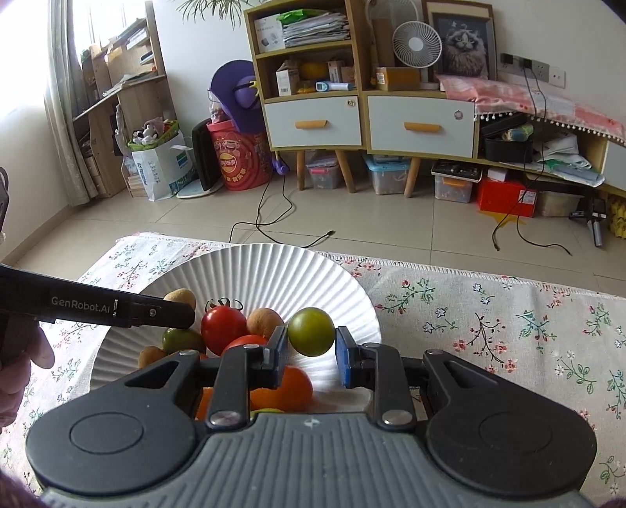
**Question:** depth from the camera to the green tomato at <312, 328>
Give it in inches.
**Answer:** From the lens, the green tomato at <312, 328> is about 5.3 in away.

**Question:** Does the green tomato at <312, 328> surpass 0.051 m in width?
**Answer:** no

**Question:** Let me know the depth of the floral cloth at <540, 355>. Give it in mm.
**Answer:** The z-distance from the camera to the floral cloth at <540, 355> is 165 mm.

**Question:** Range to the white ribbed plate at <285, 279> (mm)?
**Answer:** The white ribbed plate at <285, 279> lies at roughly 232 mm from the camera.

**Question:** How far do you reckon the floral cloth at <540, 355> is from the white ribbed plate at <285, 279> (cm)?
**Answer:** The distance of the floral cloth at <540, 355> from the white ribbed plate at <285, 279> is about 21.6 cm.

